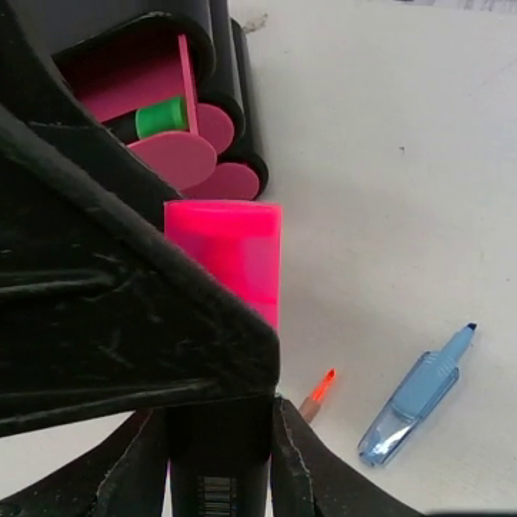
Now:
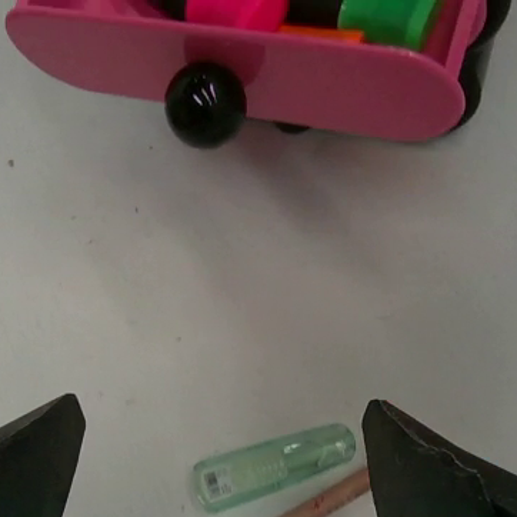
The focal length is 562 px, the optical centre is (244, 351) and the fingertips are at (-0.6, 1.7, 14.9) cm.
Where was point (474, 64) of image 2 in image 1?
[251, 148]
